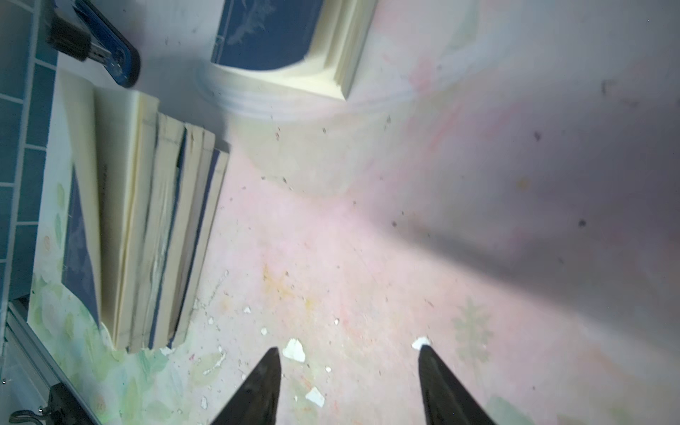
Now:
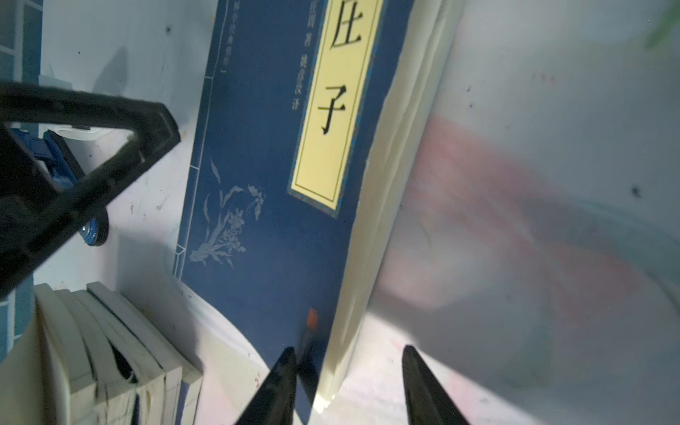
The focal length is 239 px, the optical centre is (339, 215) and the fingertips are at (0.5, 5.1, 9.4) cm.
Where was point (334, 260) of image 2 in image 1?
out of view
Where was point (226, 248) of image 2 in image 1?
[260, 18]
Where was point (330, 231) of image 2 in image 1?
out of view
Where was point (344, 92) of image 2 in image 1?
out of view
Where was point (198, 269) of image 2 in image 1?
[235, 48]
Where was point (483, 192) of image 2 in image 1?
out of view
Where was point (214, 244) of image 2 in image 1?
[250, 22]
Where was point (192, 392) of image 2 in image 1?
[220, 163]
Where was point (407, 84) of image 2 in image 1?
out of view
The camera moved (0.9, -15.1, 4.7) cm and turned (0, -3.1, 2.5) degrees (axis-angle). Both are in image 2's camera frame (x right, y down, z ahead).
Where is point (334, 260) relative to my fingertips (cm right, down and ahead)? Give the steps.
In image 1: out of view, so can't triangulate
Estimated depth: about 9.8 cm
Right of the camera = (x - centre x) * depth / focal length = (334 - 339) * 9.8 / 239 = -0.2 cm
Down from the camera = (y - centre y) * depth / focal length = (260 - 215) * 9.8 / 239 = 1.8 cm
From the fingertips = (right, down, depth) - fingertips = (-0.2, 1.8, 9.8) - (0.5, 5.1, 9.4) = (-0.7, -3.3, 0.4) cm
Is that point where the fingertips would close? no
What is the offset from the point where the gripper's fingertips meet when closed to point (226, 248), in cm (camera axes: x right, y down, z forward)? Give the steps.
In image 1: (260, 18)
Lens distortion: small, but non-square pixels can throw off triangulation
Estimated depth: about 13.5 cm
Right of the camera: about -6.4 cm
Down from the camera: about 1.7 cm
From the fingertips = (right, down, depth) - fingertips = (-6.4, 1.7, 13.5) - (0.5, 5.1, 9.4) = (-6.9, -3.4, 4.1) cm
Is that point where the fingertips would close? no
